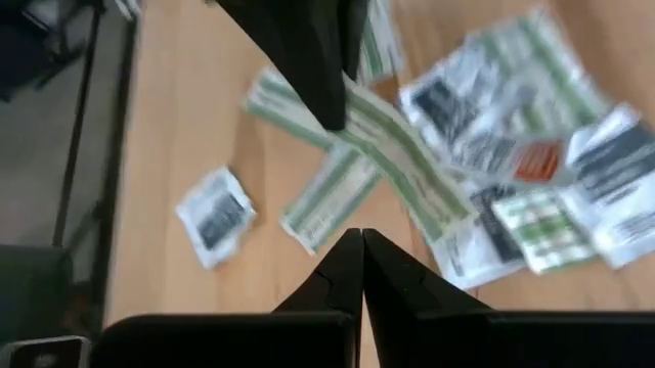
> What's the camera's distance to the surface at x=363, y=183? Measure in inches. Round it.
Approximately 7 inches
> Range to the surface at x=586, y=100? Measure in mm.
Approximately 157 millimeters
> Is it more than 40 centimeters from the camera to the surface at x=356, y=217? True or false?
False
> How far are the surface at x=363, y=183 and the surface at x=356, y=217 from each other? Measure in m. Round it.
Approximately 0.02 meters
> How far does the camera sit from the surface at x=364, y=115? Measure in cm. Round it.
Approximately 15 centimeters
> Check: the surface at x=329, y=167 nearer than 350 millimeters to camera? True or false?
True
